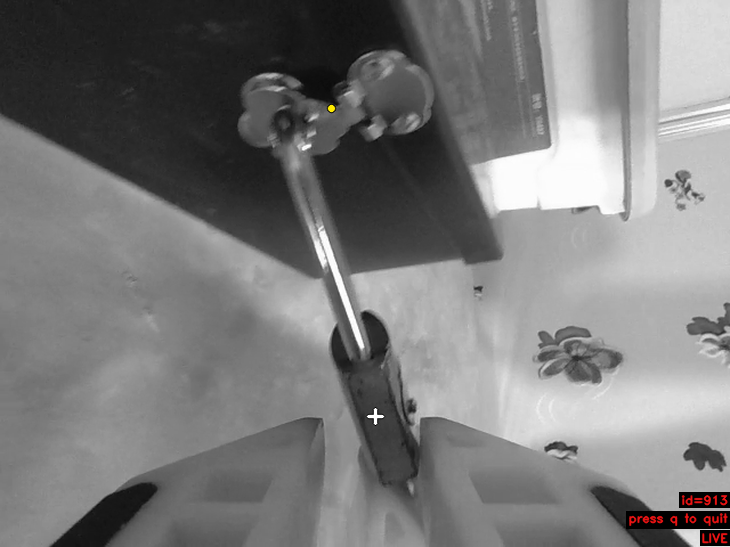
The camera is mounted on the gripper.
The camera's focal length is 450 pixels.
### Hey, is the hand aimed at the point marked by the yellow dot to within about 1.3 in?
Nope.

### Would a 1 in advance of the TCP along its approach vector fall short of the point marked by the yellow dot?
Nope.

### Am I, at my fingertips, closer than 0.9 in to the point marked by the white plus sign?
Yep.

